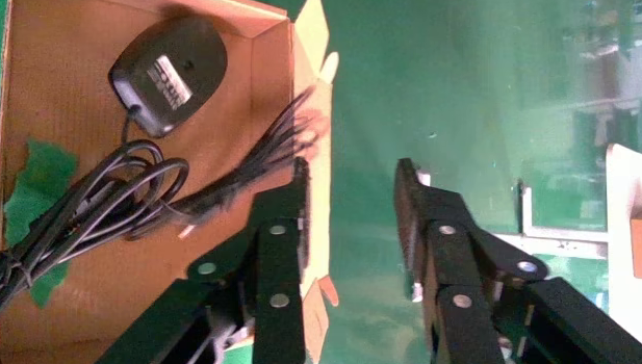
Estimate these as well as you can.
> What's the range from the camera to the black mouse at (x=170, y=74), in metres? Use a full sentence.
The camera is separated from the black mouse at (x=170, y=74) by 0.28 m.
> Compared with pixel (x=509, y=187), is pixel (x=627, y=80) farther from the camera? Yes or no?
yes
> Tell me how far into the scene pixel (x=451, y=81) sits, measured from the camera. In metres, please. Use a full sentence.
The distance between the lens and pixel (x=451, y=81) is 1.91 m.
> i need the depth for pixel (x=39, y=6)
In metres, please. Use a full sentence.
From the look of it, pixel (x=39, y=6) is 0.27 m from the camera.
